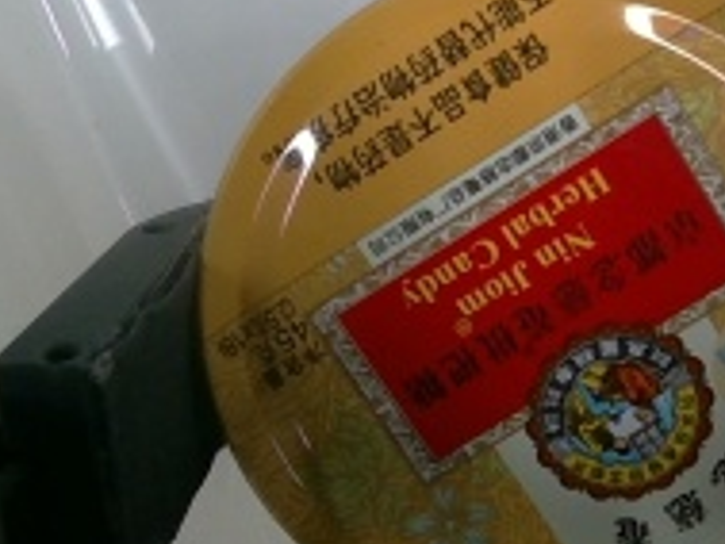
> Find a round yellow candy tin and give the pixel. It may not be in the frame, in which case answer absent.
(550, 304)
